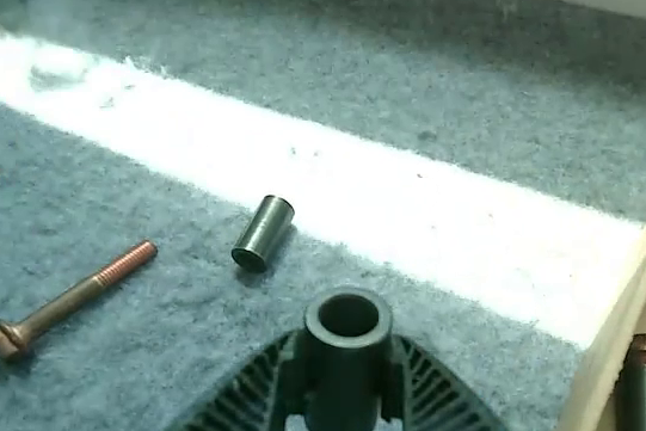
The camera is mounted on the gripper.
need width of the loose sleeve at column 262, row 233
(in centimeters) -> 1.6 centimeters
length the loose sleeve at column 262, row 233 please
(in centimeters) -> 3.7 centimeters
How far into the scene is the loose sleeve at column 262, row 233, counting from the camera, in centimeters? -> 24.6 centimeters
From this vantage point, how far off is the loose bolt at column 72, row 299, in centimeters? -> 23.2 centimeters
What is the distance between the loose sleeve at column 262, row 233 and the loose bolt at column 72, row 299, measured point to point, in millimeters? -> 84 millimeters
